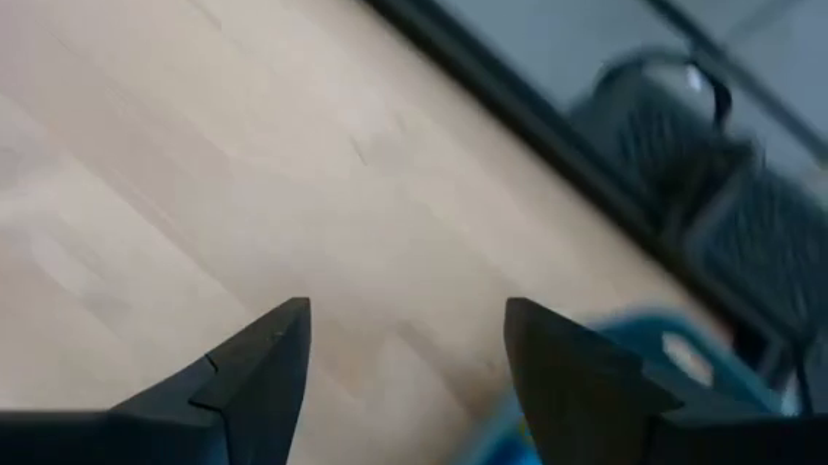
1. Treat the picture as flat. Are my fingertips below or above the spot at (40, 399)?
In the picture, the fingertips are above the spot at (40, 399).
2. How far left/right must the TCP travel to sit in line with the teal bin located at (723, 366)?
For the teal bin located at (723, 366): 138 mm right.
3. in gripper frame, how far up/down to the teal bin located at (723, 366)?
The gripper's vertical error to the teal bin located at (723, 366), expressed in its own frame, is 64 mm down.
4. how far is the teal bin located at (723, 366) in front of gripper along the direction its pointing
67 mm forward.
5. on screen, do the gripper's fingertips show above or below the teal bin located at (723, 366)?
The gripper's fingertips appear above the teal bin located at (723, 366) in the picture.
